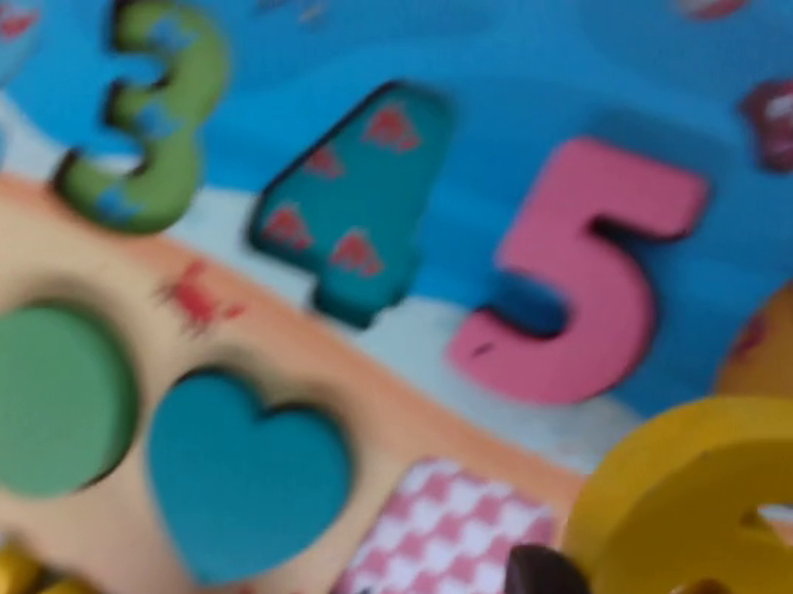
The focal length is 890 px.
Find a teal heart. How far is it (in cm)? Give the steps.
Position in the image: (239, 476)
Opposite edges: (199, 372), (291, 556)
Apparent size = √((291 − 199)² + (556 − 372)²) = 206 px
Physical size ≈ 3.3 cm
Depth = focal length × physical size / apparent size = 890 × 3.3 / 206 = 14.3 cm
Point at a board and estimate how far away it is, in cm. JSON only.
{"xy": [289, 104], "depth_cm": 14.0}
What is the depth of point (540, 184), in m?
0.12
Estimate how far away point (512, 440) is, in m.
0.14
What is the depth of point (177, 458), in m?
0.14
